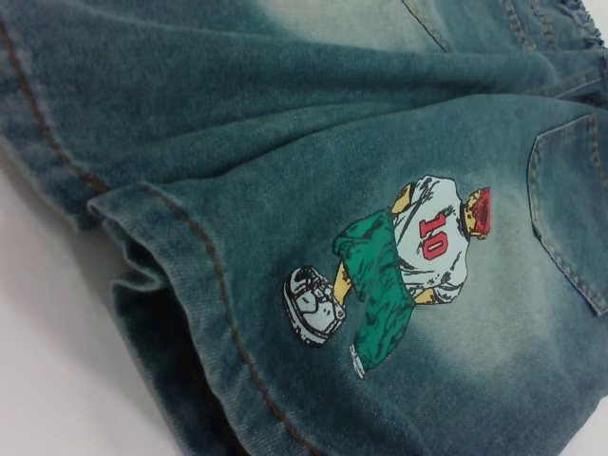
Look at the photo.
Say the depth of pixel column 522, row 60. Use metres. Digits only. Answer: 0.348
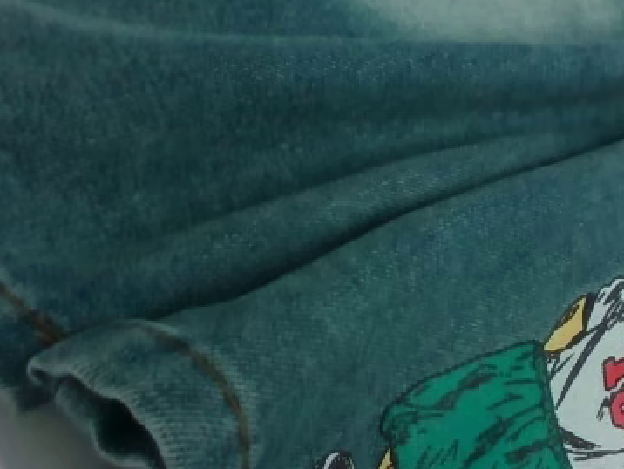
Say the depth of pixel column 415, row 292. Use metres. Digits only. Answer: 0.218
